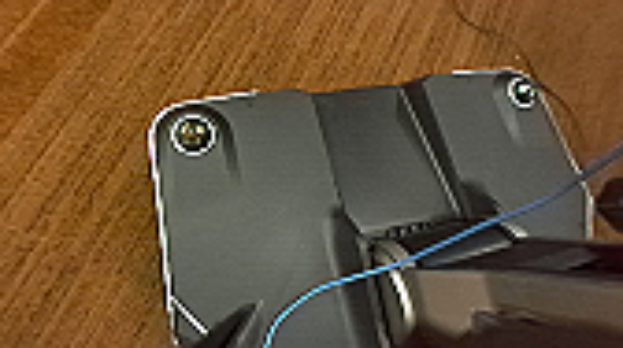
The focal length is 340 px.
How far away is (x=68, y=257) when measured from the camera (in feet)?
2.049

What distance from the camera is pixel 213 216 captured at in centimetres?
41.6

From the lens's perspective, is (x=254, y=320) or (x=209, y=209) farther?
(x=209, y=209)

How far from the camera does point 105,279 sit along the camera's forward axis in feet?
2.063

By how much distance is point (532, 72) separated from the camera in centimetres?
96.6

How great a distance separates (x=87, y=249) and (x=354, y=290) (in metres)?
0.527

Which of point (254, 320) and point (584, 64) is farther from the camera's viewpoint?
point (584, 64)

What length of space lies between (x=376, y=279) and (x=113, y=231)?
52.1cm

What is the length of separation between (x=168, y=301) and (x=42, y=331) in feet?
1.281

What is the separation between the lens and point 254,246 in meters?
0.412

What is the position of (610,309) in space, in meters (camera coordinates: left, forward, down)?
(-0.168, 0.189, 0.076)

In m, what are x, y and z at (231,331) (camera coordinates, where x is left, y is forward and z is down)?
(0.024, 0.102, 0.048)

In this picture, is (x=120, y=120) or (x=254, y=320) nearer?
(x=254, y=320)

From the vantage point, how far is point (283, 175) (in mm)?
445

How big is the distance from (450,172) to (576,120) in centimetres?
72.1

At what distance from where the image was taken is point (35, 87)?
2.193 feet

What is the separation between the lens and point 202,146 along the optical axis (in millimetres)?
434
